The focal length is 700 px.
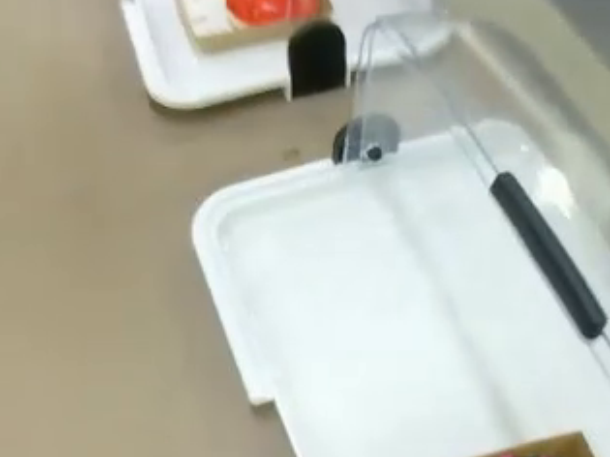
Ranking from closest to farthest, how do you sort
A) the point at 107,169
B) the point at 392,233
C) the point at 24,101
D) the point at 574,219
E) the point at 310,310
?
the point at 574,219
the point at 310,310
the point at 392,233
the point at 107,169
the point at 24,101

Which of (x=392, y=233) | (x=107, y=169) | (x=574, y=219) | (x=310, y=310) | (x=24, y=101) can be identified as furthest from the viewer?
(x=24, y=101)

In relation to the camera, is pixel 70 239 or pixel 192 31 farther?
pixel 192 31

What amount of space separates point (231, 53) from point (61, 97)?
173 millimetres

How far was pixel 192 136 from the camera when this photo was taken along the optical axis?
2.043ft

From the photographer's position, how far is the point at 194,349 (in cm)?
49.8

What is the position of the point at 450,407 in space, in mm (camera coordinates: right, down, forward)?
(99, 122, 461)

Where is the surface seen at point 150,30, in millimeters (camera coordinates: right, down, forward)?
(-161, -205, 694)

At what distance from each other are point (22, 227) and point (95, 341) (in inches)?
5.41

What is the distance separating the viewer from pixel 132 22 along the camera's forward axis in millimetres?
684

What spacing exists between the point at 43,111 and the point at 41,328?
24.1cm

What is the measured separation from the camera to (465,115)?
380mm

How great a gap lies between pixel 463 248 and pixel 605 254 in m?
0.23

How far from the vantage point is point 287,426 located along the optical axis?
0.44 metres

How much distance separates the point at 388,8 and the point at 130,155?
314mm

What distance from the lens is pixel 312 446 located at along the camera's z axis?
1.448 ft

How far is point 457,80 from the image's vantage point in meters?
0.40

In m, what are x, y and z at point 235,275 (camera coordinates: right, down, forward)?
(-0.052, 0.035, 0.519)

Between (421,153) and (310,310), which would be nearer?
(310,310)

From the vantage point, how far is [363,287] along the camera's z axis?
1.702 ft

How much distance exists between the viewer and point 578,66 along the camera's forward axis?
732 millimetres

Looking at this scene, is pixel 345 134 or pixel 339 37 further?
pixel 339 37

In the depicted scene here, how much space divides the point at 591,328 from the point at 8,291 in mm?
438
